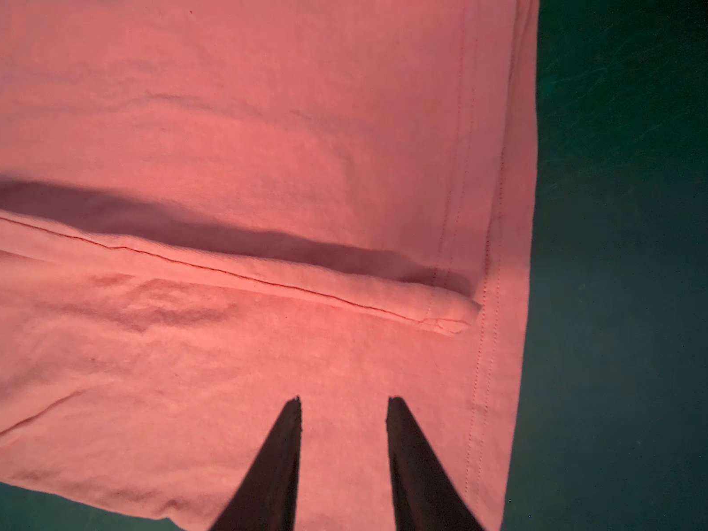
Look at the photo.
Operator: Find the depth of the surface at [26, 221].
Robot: 16.7 centimeters.
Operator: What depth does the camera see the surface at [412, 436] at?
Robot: 7.9 centimeters.
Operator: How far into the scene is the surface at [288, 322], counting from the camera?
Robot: Somewhere near 17.1 centimeters.
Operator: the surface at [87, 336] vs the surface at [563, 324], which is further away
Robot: The surface at [87, 336], it's more distant.
